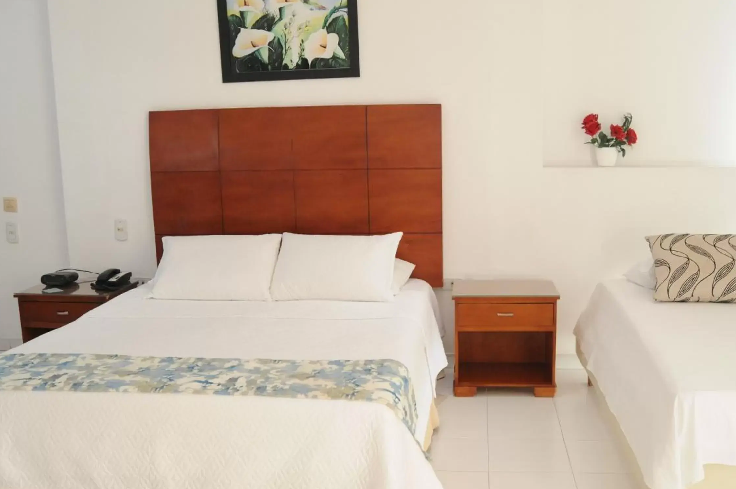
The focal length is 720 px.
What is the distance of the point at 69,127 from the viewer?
427 cm

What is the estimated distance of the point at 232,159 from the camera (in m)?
4.08

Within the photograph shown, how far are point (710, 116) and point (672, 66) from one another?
350 mm

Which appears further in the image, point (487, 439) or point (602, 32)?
point (602, 32)

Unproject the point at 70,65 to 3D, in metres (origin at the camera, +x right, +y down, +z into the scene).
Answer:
(-1.67, -1.01, 4.22)

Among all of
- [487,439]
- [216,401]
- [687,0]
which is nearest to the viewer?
[216,401]

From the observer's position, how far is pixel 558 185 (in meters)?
3.86

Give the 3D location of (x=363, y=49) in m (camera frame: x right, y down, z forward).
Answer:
(-0.02, -1.05, 3.92)

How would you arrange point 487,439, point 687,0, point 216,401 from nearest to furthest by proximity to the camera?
point 216,401 < point 487,439 < point 687,0

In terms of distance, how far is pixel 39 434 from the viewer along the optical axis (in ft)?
8.03

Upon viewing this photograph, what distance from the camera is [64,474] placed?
7.97ft

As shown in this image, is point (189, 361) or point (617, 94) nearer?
point (189, 361)

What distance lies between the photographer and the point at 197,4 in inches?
159

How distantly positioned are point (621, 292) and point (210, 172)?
230 cm

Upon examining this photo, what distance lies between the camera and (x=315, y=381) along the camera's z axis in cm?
246

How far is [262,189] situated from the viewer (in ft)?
13.3

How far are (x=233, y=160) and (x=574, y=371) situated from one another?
2243 mm

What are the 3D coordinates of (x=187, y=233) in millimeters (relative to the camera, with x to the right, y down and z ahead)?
(-1024, -62, 4190)

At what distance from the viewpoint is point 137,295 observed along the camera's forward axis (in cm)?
376

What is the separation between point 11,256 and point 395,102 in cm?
255

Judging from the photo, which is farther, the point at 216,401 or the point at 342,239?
the point at 342,239

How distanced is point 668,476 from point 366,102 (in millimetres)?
2503

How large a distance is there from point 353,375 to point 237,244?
149 cm
